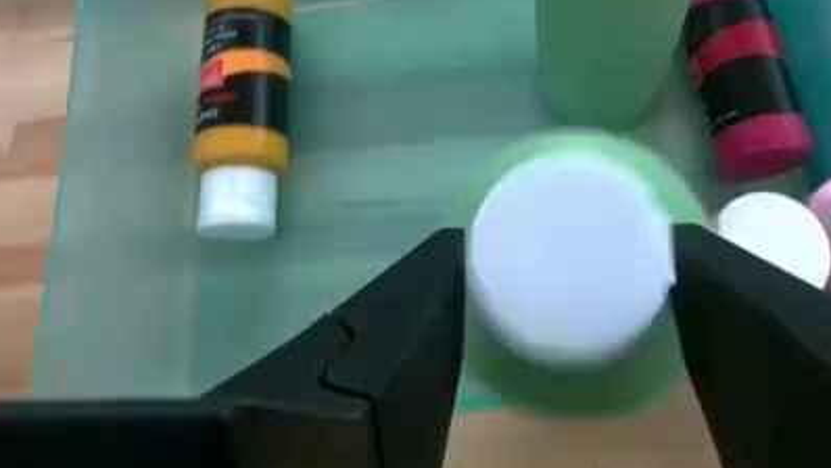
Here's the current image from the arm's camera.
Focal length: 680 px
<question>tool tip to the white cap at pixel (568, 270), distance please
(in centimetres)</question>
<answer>1.4 cm</answer>
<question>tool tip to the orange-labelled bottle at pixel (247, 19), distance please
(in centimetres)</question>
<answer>21.3 cm</answer>
